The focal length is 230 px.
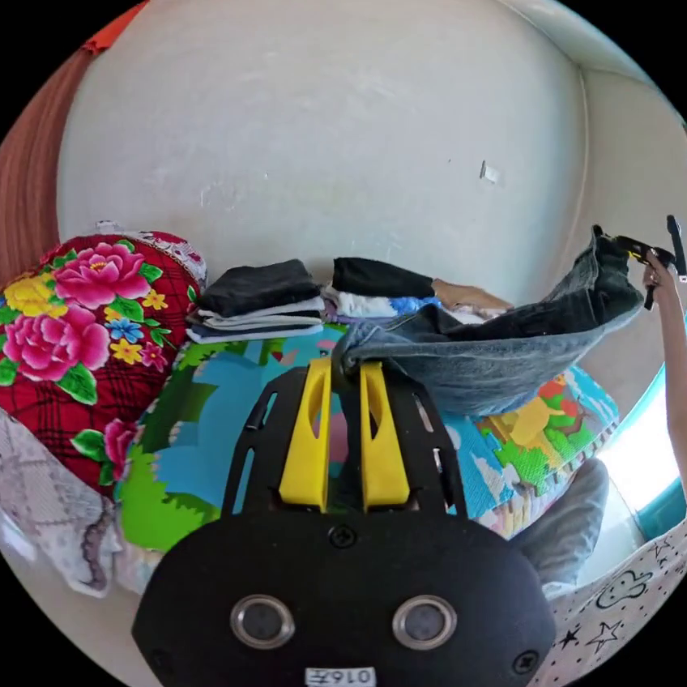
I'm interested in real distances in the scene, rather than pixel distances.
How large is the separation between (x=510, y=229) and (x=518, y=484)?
130.2 centimetres

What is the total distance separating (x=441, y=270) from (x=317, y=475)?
1.21 meters

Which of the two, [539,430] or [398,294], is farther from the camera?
[398,294]

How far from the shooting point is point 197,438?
0.33m

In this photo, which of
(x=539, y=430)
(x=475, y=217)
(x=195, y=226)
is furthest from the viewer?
(x=475, y=217)

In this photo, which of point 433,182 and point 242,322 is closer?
point 242,322

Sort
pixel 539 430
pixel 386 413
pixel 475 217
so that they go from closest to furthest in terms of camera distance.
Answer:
1. pixel 386 413
2. pixel 539 430
3. pixel 475 217

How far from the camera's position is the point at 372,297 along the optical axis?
71.6 cm

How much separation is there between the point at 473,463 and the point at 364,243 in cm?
89.2

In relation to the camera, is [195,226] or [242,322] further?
[195,226]

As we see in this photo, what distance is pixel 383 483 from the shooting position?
2.41 inches

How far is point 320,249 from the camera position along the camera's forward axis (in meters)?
0.91

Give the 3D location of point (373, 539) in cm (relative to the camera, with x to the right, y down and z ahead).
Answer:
(0.7, 4.7, 4.2)

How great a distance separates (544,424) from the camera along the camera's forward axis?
396 mm

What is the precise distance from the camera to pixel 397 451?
0.231 ft

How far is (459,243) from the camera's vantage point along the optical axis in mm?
1003

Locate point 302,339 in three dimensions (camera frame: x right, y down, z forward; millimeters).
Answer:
(-115, -11, 638)

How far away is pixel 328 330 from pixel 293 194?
551 mm

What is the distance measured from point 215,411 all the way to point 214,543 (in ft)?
1.38

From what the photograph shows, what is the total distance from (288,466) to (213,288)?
669mm

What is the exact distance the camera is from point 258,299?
0.57 m

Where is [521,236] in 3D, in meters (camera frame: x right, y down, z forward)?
(1.050, -0.650, 1.029)

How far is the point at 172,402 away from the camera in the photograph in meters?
0.38
